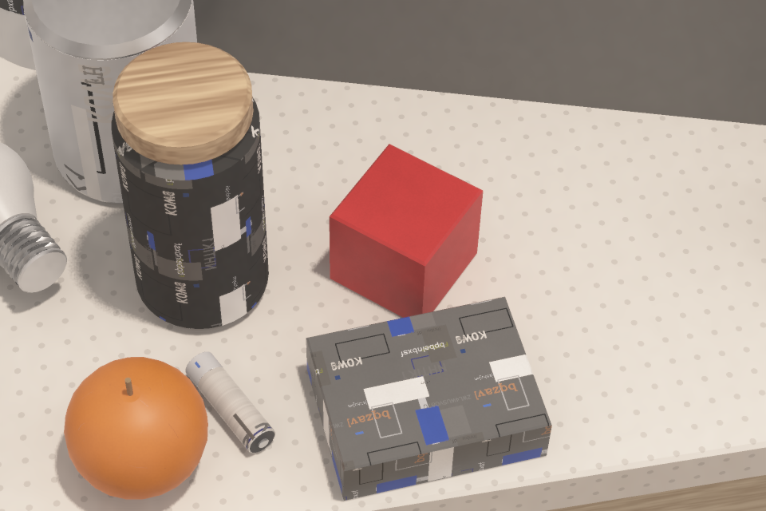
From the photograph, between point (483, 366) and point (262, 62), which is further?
point (262, 62)

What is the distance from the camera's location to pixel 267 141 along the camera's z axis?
89.8 cm

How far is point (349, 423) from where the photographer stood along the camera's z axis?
2.537ft

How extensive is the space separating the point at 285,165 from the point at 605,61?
0.163m

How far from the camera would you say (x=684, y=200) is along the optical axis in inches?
34.66

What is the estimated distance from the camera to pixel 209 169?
29.11 inches

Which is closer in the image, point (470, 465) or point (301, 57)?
point (470, 465)

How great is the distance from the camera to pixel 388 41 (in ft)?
2.931

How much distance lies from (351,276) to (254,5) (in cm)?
14.6

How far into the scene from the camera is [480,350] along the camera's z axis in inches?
31.34

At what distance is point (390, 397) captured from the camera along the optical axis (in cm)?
78.1

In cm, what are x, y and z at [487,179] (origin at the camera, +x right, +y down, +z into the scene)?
(5.0, -3.7, 88.6)

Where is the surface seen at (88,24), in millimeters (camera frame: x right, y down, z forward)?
(-127, -100, 792)

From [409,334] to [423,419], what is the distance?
0.043 metres

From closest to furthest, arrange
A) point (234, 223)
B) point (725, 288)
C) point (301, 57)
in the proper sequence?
point (234, 223), point (725, 288), point (301, 57)

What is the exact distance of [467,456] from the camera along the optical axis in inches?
30.63

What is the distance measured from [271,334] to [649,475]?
0.589 feet

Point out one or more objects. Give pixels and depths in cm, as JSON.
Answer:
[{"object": "jar", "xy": [191, 184], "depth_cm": 74.1}, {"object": "battery", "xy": [230, 402], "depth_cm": 79.4}]
